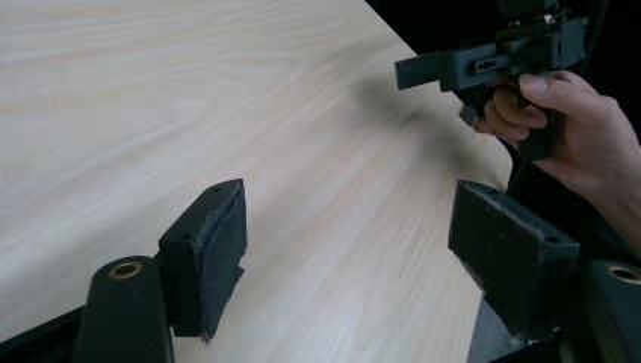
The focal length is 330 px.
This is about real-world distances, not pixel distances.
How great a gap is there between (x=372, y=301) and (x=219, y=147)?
12.8 cm

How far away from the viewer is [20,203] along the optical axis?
13.0 cm

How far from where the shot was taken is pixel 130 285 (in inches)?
2.38

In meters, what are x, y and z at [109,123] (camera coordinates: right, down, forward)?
(-0.107, -0.030, 0.165)

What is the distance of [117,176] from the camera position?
0.15 m

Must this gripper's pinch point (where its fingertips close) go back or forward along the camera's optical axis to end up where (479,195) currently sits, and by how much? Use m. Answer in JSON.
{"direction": "back", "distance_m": 0.028}

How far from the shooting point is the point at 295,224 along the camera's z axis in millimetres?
193

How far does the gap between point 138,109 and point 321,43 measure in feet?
0.63

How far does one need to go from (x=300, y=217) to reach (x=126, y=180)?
9.3 centimetres

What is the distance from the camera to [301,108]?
249mm

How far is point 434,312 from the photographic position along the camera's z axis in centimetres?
21.4

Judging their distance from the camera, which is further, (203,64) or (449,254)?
(449,254)

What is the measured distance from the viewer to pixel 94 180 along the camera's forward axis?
14.8cm

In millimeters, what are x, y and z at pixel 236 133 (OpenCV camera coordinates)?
(-52, -30, 204)

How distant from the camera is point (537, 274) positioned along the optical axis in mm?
67

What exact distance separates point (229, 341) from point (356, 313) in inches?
2.83

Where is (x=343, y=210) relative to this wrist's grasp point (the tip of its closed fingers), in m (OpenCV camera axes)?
(0.006, 0.012, 0.105)

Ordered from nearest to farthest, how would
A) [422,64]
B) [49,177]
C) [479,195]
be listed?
[479,195], [49,177], [422,64]

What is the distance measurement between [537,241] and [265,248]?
13.3 cm

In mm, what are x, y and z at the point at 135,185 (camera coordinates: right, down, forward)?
(-89, 2, 156)

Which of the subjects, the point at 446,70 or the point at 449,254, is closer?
the point at 446,70

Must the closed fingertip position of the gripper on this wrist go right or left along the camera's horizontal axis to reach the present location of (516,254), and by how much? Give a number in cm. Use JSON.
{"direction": "right", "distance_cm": 3.4}

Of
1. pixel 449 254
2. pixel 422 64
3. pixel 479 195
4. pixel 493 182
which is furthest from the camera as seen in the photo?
pixel 493 182

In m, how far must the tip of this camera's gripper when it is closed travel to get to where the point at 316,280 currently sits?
0.08

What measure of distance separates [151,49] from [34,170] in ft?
0.34

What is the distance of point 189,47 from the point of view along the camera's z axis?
0.723 feet

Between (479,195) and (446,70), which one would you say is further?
(446,70)
